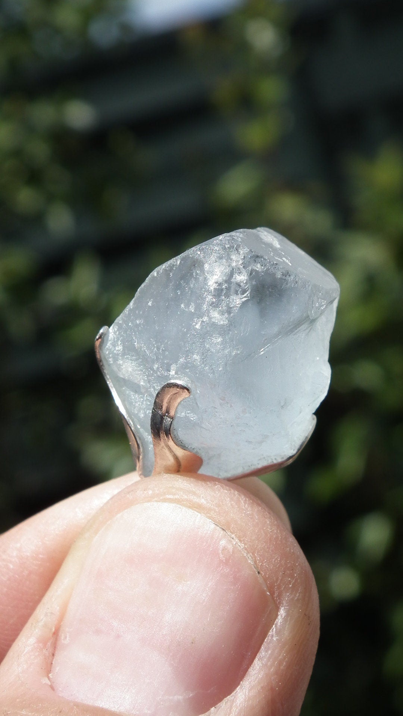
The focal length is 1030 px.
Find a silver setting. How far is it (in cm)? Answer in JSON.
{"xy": [163, 433], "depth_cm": 8.0}
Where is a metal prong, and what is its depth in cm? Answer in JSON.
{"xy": [119, 402], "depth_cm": 8.5}
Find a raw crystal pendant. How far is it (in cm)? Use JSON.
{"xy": [222, 357], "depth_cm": 8.0}
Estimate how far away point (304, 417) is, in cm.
8.3
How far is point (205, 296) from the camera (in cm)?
8.1
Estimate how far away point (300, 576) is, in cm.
7.8
